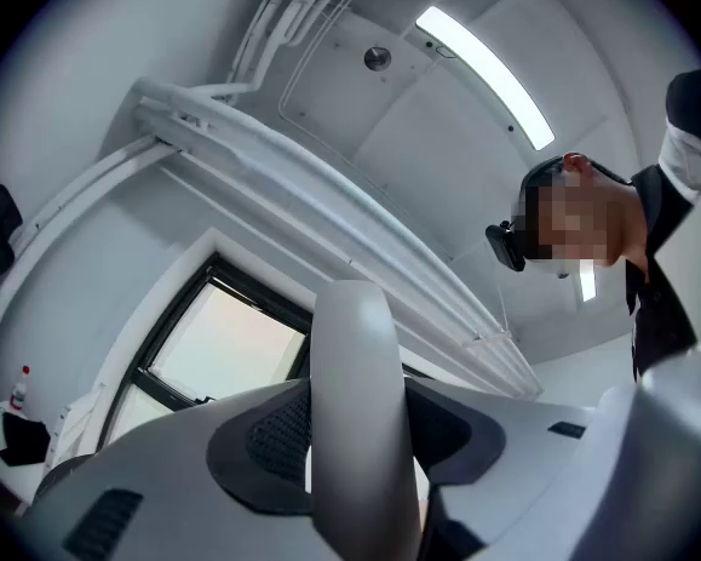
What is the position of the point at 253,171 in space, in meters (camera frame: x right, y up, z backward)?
(-0.501, 0.565, -0.816)

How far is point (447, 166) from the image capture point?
1.524 metres

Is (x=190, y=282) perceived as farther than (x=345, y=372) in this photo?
Yes

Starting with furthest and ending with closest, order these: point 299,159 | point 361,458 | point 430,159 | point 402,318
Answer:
point 430,159, point 402,318, point 299,159, point 361,458

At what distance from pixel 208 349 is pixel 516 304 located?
3.462m

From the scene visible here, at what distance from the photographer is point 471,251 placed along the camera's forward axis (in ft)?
6.294

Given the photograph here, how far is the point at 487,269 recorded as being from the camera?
1977 millimetres

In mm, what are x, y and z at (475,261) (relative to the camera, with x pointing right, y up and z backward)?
(1523, 251, -1969)

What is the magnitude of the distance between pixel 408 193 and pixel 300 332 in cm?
175.0

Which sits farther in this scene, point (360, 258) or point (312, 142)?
point (312, 142)

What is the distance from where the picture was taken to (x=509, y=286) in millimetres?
1935

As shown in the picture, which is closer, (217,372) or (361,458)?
(361,458)

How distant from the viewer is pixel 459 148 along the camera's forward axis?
1.367m

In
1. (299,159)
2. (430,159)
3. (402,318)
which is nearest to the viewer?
(299,159)

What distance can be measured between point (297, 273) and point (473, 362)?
1.837 m

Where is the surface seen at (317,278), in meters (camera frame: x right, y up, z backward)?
(-0.204, 0.016, -1.133)

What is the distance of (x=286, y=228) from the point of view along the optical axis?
1093 mm

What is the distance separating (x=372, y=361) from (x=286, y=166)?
920mm

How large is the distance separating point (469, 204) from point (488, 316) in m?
1.296

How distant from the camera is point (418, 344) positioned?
1316mm

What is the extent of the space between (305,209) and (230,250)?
554 mm

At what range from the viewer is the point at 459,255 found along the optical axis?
6.933 ft

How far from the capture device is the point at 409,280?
105.8 cm
